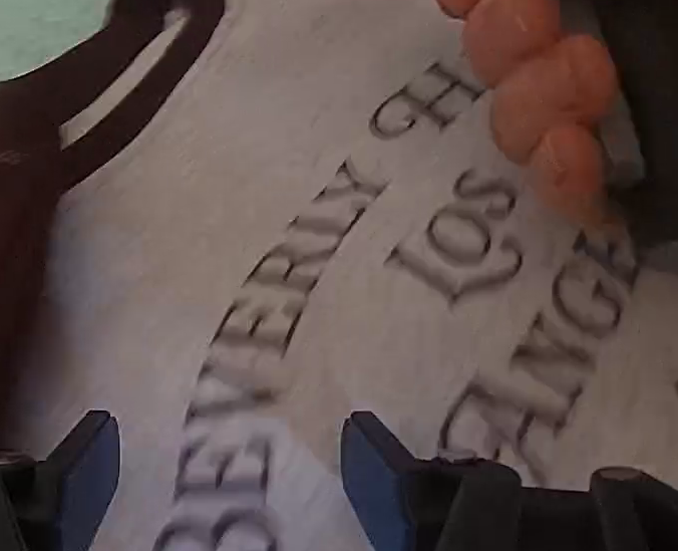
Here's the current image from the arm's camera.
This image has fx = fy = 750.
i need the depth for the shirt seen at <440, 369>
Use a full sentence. Seen from the camera, the shirt seen at <440, 369> lies at a depth of 7.1 in.
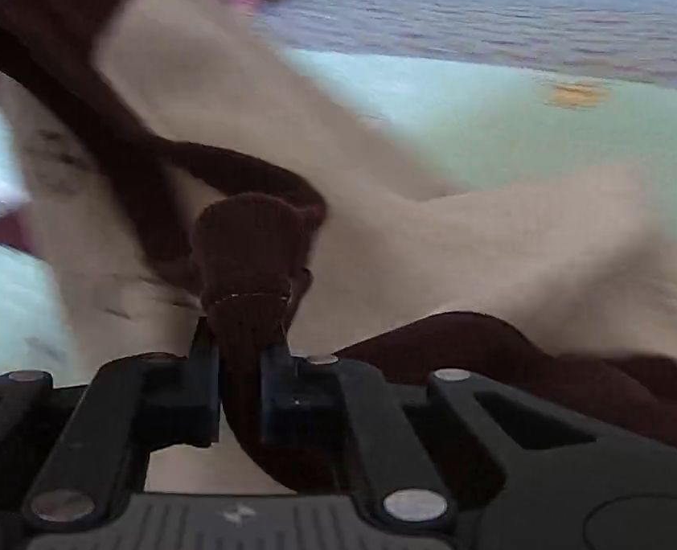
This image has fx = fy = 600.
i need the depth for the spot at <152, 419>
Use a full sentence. Seen from the camera, the spot at <152, 419> lies at a depth of 3.4 in.
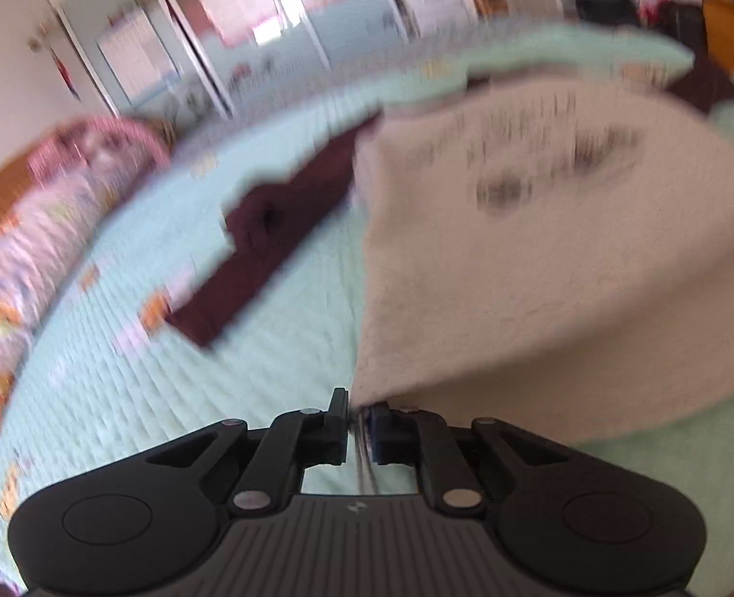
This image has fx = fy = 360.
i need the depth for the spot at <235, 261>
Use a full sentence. Seen from the camera, the spot at <235, 261> lies at a depth of 12.3 in.
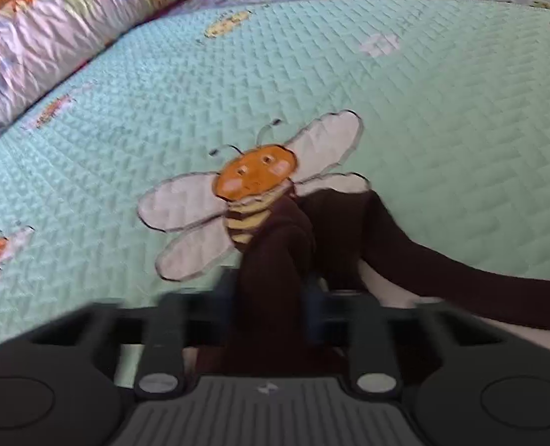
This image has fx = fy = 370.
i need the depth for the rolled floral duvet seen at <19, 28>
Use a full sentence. Seen from the camera, the rolled floral duvet seen at <19, 28> lies at a depth of 23.6 in.
